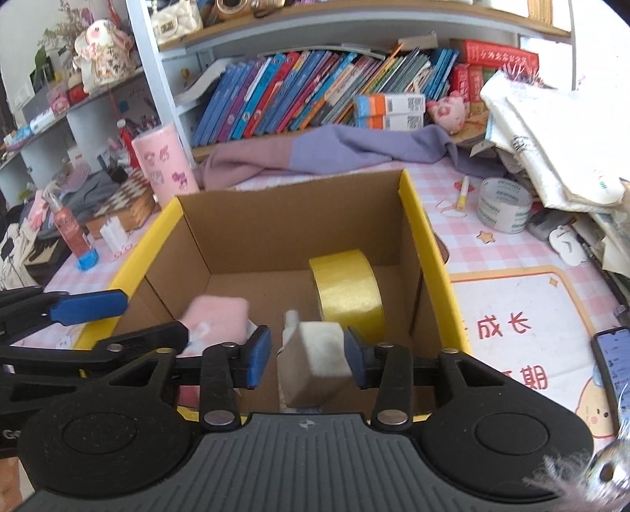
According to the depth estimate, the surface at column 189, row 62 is 0.628 m from the camera.
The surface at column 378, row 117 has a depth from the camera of 0.534 m.
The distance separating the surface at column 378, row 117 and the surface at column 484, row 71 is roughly 0.315 m.
